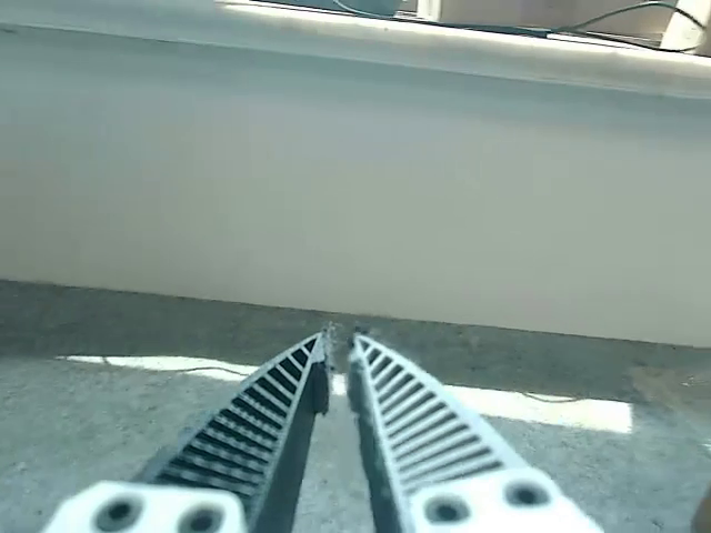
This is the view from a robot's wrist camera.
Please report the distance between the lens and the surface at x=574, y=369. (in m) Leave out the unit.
0.465
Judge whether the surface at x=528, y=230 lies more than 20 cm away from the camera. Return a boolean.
true
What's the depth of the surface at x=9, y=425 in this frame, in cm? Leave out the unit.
34.1
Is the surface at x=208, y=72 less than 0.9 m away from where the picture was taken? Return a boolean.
true
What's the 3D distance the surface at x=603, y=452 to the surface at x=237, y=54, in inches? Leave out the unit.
16.5
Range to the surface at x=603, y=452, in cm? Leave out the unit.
37.5
